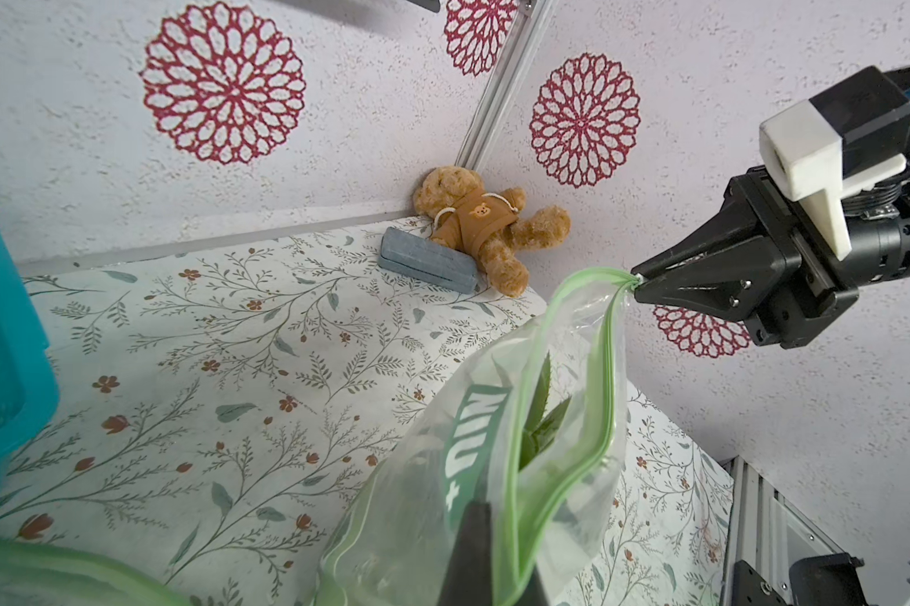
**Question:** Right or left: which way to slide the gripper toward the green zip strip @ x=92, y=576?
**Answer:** Left.

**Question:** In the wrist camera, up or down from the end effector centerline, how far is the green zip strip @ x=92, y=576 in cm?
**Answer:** Down: 17.9 centimetres.

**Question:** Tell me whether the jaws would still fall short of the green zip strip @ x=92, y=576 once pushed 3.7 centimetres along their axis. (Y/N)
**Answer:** Y.

